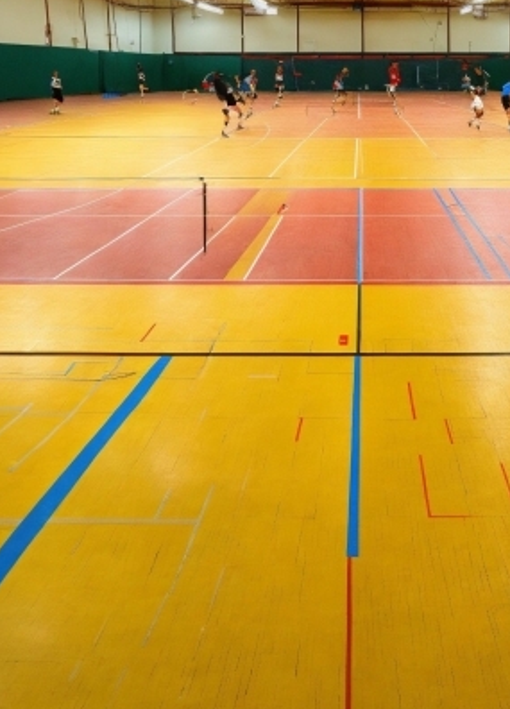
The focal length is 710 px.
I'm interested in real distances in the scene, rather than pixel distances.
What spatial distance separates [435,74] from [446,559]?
46015 millimetres

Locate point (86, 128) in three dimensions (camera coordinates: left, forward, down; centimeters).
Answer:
(498, 2139, -682)

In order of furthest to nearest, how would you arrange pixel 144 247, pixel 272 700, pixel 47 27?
pixel 47 27 > pixel 144 247 > pixel 272 700

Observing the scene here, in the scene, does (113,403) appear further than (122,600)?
Yes

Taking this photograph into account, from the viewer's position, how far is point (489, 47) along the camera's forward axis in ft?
141

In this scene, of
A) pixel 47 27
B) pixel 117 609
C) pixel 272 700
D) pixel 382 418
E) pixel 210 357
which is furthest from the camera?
pixel 47 27

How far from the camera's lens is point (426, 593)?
288 cm

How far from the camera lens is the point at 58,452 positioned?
4.11m

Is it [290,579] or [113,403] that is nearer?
[290,579]

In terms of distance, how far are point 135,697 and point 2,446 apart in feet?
6.51

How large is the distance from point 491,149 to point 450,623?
14502 millimetres

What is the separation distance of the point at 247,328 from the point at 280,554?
8.49ft

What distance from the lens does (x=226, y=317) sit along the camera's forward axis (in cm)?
579

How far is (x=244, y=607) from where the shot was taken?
115 inches

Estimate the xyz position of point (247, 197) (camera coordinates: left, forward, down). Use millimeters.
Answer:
(102, 10428, -2333)

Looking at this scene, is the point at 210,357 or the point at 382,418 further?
the point at 210,357

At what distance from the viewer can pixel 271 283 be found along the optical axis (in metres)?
6.53

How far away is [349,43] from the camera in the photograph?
142ft

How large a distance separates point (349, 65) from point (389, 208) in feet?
125

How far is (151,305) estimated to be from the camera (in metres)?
6.14

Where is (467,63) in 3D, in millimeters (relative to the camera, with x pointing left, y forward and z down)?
(-13674, 42352, -18776)

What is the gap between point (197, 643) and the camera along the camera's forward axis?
2.77 meters

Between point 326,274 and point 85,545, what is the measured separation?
12.9 feet
